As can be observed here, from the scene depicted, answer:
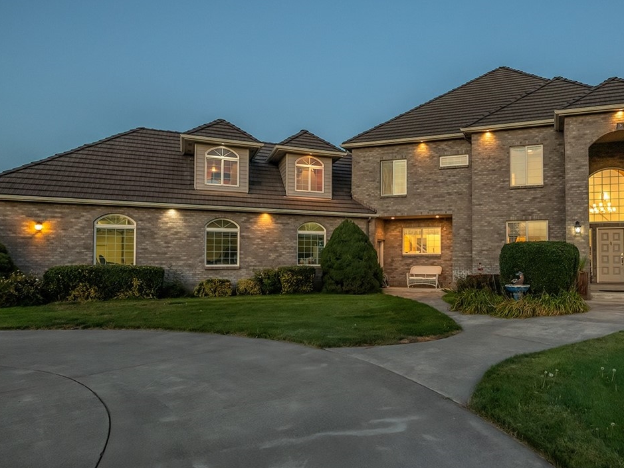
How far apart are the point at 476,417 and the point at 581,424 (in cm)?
101

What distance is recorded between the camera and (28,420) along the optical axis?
16.5ft

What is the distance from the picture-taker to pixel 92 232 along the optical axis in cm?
1857

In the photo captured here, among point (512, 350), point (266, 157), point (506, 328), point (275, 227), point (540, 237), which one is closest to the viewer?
point (512, 350)

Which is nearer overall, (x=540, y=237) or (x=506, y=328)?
(x=506, y=328)

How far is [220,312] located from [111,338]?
3337 millimetres

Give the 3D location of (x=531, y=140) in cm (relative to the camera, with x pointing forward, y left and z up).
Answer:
(1647, -945, 402)

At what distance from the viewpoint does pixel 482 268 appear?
17.1m

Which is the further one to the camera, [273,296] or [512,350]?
[273,296]

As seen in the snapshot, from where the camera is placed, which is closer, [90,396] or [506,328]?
[90,396]

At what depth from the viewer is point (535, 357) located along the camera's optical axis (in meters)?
5.85

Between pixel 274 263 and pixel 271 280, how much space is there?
1.26 metres

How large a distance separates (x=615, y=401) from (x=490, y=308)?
677 centimetres

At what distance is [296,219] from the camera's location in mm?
19925

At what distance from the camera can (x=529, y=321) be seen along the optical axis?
9.08m

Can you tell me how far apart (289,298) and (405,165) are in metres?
8.87

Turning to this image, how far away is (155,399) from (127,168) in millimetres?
16498

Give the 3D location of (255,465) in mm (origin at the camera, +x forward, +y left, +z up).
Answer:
(3505, 406, -1874)

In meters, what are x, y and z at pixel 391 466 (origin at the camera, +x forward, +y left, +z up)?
(3.22, -0.66, -1.86)

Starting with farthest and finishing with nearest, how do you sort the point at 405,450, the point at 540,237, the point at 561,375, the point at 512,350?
the point at 540,237 → the point at 512,350 → the point at 561,375 → the point at 405,450

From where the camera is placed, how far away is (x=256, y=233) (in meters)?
19.6

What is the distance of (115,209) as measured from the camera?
18803mm

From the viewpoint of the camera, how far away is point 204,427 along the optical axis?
14.6ft
